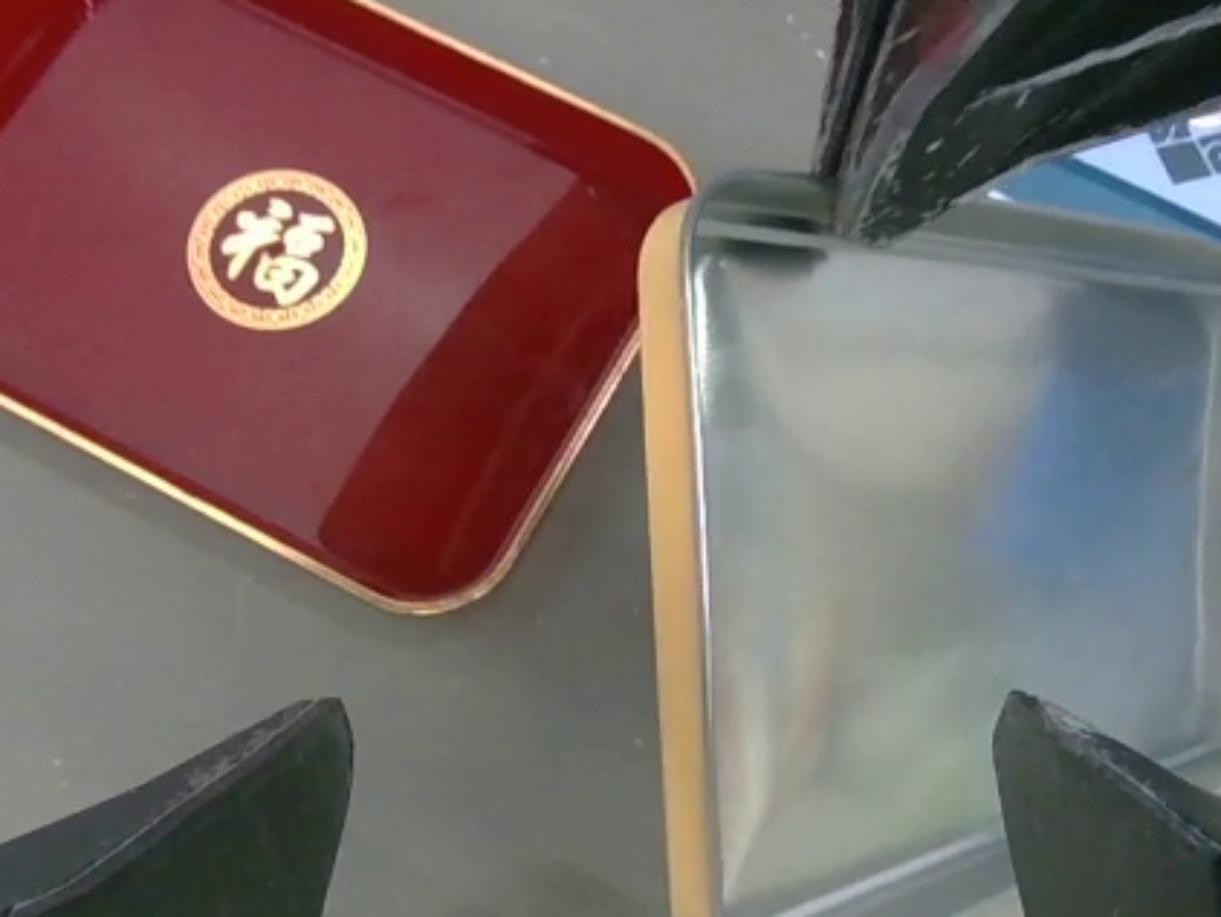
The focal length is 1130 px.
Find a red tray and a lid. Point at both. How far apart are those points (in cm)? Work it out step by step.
Red tray: at (256, 235), depth ≈ 35.6 cm
Lid: at (982, 458), depth ≈ 21.1 cm
Difference in the image plane ≈ 20.7 cm
Depth difference = 35.6 - 21.1 = 14.5 cm
Total distance = √(difference in the image plane² + depth difference²) = √(20.7² + 14.5²) = 25.3 cm
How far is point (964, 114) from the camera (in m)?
0.141
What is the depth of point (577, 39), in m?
0.381
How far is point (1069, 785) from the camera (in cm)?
12.1
